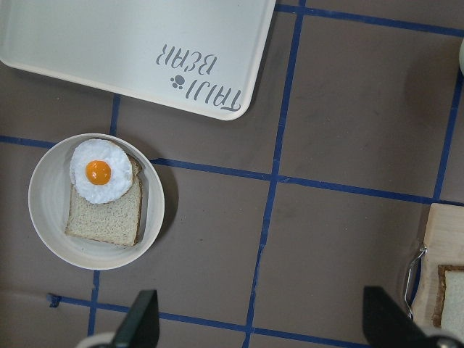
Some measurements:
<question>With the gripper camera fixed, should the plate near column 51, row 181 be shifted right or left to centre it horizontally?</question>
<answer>Right</answer>
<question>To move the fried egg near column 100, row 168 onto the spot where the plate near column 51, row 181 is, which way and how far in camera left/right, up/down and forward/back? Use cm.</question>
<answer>8.4 cm to the left, then 1.9 cm down, then 2.6 cm forward</answer>
